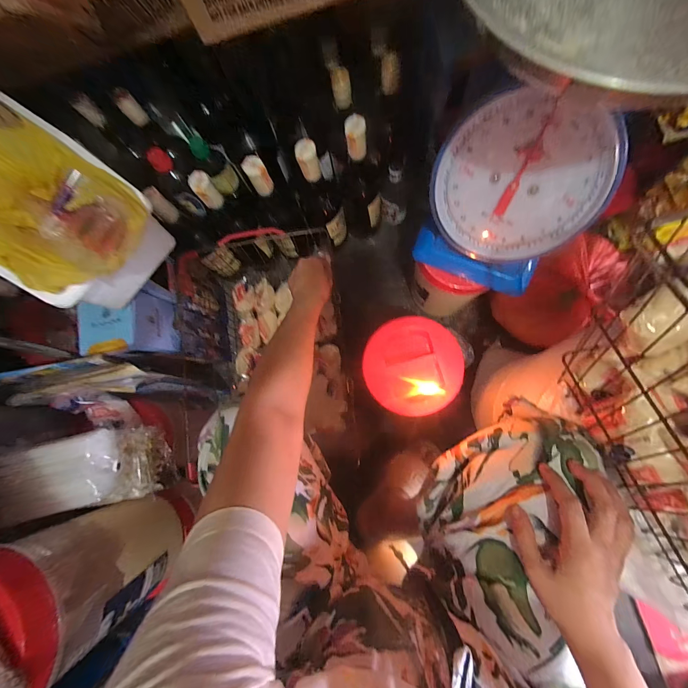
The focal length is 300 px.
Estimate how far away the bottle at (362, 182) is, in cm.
63.7
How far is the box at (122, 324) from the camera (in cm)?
53.1
